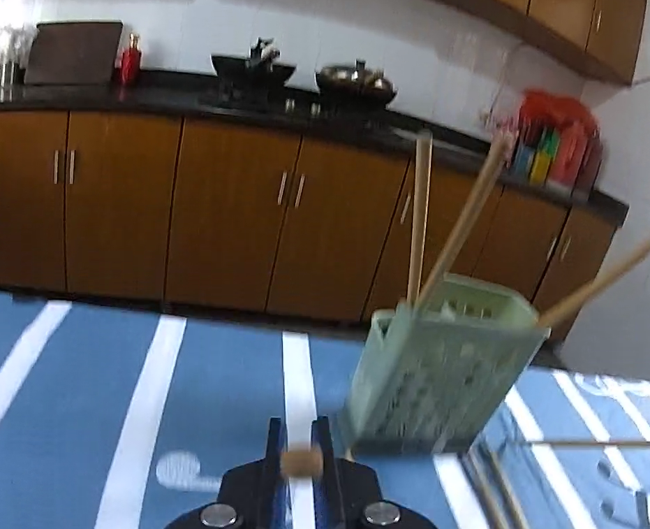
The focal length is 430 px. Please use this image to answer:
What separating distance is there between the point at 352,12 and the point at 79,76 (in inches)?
47.42

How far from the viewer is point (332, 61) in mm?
1770

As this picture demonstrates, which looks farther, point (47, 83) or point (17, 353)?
point (47, 83)

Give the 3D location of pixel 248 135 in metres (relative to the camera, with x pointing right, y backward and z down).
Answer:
(-0.236, -1.304, -0.411)

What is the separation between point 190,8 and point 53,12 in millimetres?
639

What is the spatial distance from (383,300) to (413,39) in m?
1.217

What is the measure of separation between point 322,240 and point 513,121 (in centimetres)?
124.9

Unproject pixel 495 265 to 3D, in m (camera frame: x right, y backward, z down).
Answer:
(0.711, -1.698, -0.010)

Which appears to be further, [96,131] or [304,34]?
[304,34]

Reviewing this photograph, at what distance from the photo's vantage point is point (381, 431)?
0.321 m

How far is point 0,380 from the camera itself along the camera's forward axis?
0.281 metres

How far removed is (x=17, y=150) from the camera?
112.8 centimetres

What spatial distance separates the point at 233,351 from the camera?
0.412 m

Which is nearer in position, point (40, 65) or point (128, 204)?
point (128, 204)

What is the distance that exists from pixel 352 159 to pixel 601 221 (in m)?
1.233

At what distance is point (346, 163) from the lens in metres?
1.409

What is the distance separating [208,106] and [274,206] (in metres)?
0.401

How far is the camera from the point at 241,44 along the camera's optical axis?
1.665 meters

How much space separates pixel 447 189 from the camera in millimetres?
1512

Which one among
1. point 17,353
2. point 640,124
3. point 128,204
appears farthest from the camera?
point 640,124

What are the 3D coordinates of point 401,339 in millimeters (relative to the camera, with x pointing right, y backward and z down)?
(51, -277, 48)

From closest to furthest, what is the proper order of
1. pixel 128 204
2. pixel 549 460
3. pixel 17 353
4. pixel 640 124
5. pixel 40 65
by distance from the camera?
pixel 17 353 < pixel 549 460 < pixel 128 204 < pixel 40 65 < pixel 640 124

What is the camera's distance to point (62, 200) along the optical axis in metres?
1.243
